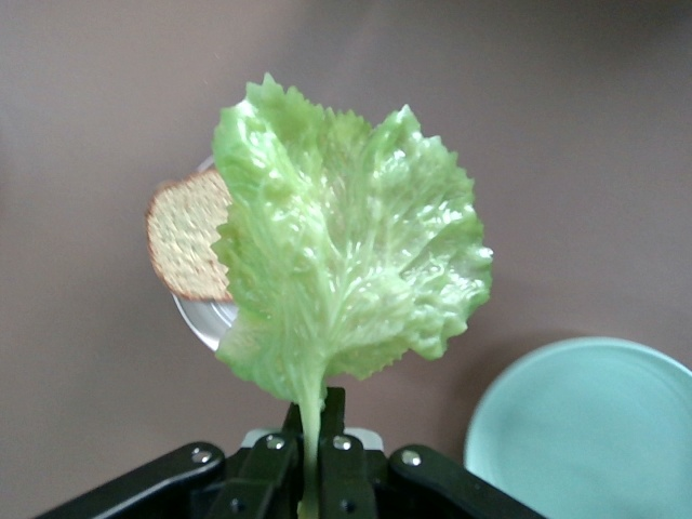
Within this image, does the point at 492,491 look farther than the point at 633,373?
No

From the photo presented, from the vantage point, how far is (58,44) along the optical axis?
1.314ft

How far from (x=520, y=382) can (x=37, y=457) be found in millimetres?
464

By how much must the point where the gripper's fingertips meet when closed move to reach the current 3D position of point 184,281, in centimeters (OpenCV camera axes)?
(-12.4, -4.3, 17.9)

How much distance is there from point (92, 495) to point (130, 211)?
34.8 cm

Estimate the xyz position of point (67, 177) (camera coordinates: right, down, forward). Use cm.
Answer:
(-27.2, -8.1, 40.2)

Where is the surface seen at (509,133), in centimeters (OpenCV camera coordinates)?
(13.3, -10.6, 34.4)

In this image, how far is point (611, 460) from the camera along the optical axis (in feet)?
1.09

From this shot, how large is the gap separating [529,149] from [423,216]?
249 millimetres

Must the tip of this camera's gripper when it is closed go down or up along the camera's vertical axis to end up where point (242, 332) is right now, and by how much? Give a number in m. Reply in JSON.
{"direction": "up", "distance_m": 0.036}

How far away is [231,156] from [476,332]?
278mm

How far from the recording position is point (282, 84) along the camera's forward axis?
14.57 inches

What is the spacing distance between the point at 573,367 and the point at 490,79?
0.24 m

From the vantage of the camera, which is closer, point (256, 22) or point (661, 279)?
point (661, 279)

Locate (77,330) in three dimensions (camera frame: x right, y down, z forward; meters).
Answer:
(-0.264, 0.067, 0.404)

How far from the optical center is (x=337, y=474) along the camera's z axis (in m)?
0.10

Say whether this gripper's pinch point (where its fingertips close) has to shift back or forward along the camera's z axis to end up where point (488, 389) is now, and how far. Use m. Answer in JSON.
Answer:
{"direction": "forward", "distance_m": 0.185}

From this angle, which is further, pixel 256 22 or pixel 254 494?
pixel 256 22

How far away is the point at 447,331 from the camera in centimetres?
14.7

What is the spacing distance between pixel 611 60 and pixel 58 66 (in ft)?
1.63

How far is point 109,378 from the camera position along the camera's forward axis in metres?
0.40

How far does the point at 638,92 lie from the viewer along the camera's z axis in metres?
0.33

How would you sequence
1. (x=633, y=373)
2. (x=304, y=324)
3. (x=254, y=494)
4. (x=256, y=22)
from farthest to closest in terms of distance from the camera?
(x=256, y=22) → (x=633, y=373) → (x=304, y=324) → (x=254, y=494)

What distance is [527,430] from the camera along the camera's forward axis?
1.113 feet

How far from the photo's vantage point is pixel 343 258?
5.33 inches

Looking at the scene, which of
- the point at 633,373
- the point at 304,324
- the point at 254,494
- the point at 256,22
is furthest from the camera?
the point at 256,22

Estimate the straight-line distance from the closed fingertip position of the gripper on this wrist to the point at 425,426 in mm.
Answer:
223
